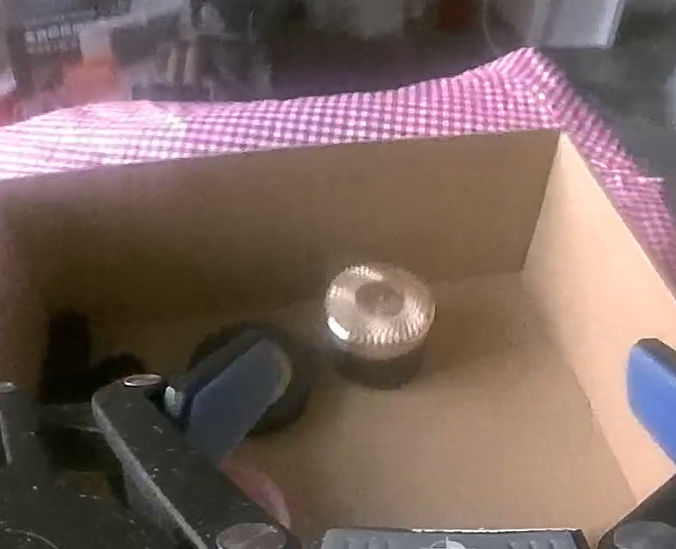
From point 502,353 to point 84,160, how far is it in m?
0.32

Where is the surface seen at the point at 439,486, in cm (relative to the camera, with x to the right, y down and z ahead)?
(4.6, 10.3, 31.0)

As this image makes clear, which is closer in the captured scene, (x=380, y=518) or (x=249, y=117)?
(x=380, y=518)

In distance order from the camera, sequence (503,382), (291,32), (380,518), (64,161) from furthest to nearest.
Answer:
(291,32) → (64,161) → (503,382) → (380,518)

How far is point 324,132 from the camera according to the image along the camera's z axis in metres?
0.48

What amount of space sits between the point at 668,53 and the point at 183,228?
1.62 m

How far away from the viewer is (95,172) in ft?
0.99

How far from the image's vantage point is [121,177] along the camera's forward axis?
12.05 inches

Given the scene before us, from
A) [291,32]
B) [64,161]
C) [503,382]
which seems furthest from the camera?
[291,32]

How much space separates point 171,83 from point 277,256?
0.75 metres

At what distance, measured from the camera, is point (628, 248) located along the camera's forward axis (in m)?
0.28

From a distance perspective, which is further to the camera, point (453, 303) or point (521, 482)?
point (453, 303)

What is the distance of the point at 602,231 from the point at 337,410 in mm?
158

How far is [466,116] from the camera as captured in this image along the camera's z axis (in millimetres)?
499

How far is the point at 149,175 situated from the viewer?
1.011ft

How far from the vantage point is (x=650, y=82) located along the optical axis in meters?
1.44

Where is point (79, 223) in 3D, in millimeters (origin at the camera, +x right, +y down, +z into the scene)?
(-131, -22, 318)

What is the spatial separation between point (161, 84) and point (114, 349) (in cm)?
74.5

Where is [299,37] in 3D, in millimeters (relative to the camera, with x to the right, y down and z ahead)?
(-101, -554, 1511)

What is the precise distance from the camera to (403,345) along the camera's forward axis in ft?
1.06

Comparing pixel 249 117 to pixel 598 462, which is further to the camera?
pixel 249 117

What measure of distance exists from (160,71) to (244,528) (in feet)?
3.31

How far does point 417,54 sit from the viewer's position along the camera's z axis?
57.71 inches
